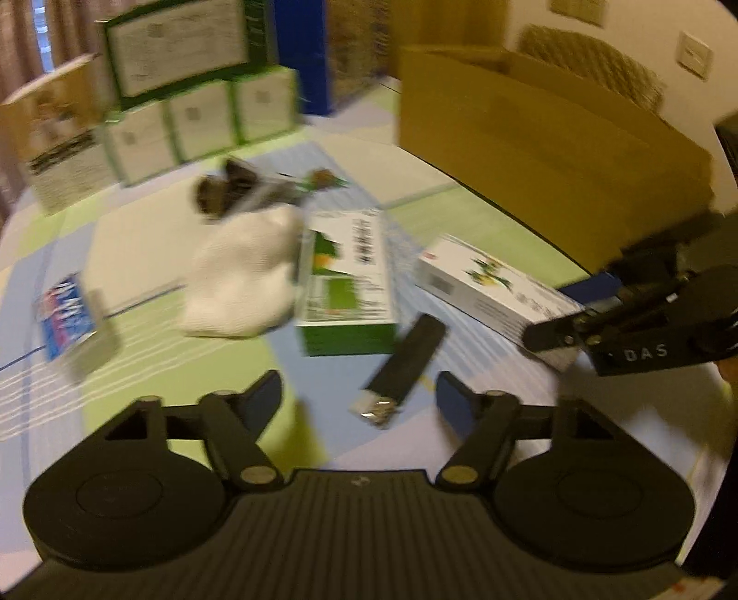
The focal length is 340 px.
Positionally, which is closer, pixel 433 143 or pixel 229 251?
pixel 229 251

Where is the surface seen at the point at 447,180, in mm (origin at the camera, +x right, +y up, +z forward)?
(95, 122, 353)

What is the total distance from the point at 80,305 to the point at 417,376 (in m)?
0.247

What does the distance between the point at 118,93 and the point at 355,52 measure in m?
0.370

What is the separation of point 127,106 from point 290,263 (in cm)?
30.3

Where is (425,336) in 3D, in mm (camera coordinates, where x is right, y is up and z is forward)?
(41, -27, 214)

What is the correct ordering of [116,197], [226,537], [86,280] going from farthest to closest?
1. [116,197]
2. [86,280]
3. [226,537]

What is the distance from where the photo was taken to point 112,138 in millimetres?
300

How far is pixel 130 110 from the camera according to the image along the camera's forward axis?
29.5cm

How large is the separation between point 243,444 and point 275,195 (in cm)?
25.4

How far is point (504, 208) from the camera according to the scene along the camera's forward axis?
12.35 inches

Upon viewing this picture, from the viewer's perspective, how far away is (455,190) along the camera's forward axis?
13.36 inches

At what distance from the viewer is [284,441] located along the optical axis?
174mm

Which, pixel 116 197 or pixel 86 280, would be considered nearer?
pixel 86 280

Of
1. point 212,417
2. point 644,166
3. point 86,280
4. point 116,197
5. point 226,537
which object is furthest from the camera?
point 116,197

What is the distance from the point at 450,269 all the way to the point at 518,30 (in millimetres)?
975

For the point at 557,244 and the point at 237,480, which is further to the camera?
the point at 557,244

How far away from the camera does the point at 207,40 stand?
29.0 cm

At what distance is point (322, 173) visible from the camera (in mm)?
330

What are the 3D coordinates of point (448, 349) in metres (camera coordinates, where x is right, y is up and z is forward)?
(0.057, -0.036, 0.214)

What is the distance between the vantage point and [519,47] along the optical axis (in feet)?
2.248

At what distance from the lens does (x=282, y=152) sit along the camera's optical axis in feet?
1.292

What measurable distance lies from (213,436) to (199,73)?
0.411 m
